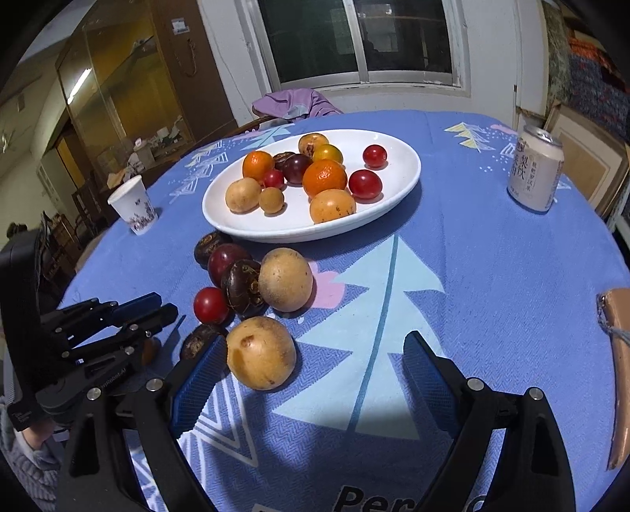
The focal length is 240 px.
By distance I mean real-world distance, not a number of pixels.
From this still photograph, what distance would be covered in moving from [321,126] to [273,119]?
2.462ft

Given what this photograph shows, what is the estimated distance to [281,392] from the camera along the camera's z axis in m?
0.137

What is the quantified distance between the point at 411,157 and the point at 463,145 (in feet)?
0.556

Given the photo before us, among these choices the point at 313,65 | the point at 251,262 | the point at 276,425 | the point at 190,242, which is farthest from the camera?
the point at 313,65

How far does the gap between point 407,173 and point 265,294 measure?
0.192 metres

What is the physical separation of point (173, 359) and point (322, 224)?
0.163 m

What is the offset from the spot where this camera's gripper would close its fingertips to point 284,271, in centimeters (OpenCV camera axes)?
(-2.2, -3.5, 2.7)

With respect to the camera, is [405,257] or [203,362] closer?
[203,362]

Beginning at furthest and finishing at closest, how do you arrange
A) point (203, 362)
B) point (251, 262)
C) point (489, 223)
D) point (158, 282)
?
point (158, 282)
point (489, 223)
point (251, 262)
point (203, 362)

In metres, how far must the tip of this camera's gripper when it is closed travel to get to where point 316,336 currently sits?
0.032

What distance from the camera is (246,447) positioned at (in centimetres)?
11.5

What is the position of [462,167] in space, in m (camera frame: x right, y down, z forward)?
(0.200, -0.140, 0.268)

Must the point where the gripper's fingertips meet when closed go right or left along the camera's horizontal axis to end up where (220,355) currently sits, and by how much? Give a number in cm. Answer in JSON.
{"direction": "left", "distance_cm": 4.6}

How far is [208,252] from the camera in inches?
8.37

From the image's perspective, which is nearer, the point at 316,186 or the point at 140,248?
the point at 316,186

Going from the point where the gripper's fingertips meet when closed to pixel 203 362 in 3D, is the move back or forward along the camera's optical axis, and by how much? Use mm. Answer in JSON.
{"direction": "back", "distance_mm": 44}

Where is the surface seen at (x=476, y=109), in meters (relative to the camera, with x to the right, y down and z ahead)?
(0.858, -0.855, 0.874)

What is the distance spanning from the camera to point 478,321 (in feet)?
0.451

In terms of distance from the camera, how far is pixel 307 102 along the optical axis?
88.4 cm

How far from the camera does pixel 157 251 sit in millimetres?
277

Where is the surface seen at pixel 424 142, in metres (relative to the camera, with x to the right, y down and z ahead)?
(0.178, -0.208, 0.331)

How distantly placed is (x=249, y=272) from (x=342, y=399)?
10.5cm

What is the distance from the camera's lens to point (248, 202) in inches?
9.95

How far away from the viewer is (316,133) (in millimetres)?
311

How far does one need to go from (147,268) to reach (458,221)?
0.361m

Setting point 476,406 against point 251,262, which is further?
point 251,262

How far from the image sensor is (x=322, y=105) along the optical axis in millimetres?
876
